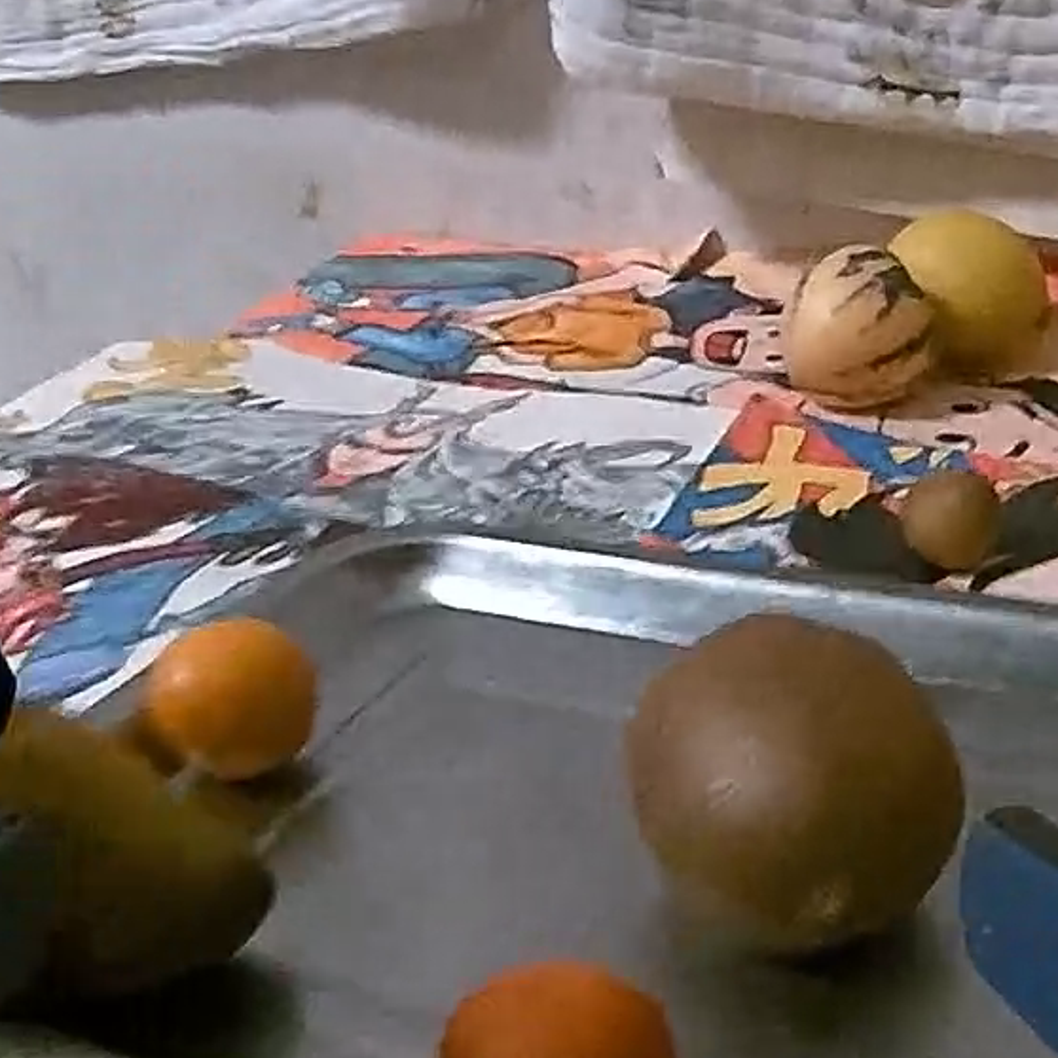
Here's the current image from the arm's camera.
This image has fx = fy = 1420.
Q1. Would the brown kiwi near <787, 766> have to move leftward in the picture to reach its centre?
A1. Yes

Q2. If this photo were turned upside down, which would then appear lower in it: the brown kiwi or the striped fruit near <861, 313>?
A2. The striped fruit

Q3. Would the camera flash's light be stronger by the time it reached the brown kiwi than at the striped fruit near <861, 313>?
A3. Yes

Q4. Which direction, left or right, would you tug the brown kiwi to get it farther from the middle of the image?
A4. Right

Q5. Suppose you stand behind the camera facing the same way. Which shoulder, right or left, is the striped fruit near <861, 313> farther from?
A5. Left

